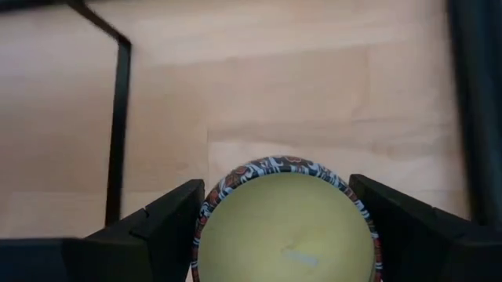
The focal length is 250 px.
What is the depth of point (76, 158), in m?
0.205
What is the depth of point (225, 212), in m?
0.082
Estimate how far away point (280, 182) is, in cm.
8.2
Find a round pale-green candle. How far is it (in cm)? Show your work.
Location: (284, 228)
Edge pixels: (198, 218), (371, 218)
Span in the image = 371 - 198 = 173 px
Physical span: about 5.6 cm
Depth = focal length * physical span / span in the image = 250 * 5.6 / 173 = 8.1 cm
